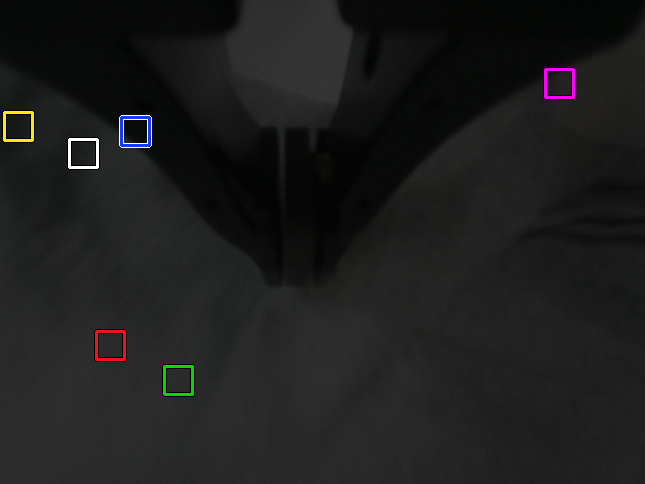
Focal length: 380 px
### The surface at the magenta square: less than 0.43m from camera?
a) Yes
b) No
a

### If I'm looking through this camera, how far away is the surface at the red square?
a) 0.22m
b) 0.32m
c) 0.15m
c

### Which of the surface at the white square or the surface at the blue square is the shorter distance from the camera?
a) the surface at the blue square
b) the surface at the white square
a

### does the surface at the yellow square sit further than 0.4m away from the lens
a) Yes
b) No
b

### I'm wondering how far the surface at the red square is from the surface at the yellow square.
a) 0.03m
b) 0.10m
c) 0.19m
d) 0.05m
b

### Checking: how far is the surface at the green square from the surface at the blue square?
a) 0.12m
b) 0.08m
a

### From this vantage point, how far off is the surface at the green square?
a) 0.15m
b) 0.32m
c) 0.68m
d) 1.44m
a

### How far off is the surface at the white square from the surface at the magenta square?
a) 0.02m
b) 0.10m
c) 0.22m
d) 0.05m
c

